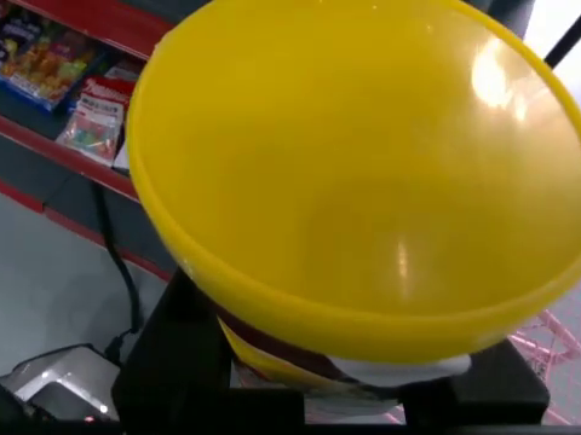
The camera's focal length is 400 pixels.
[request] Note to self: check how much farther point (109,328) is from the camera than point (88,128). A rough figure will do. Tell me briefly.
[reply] By about 34 cm.
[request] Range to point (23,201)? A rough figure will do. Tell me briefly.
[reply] Looks like 115 cm.
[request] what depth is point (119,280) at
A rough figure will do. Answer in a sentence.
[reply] I'd estimate 113 cm.
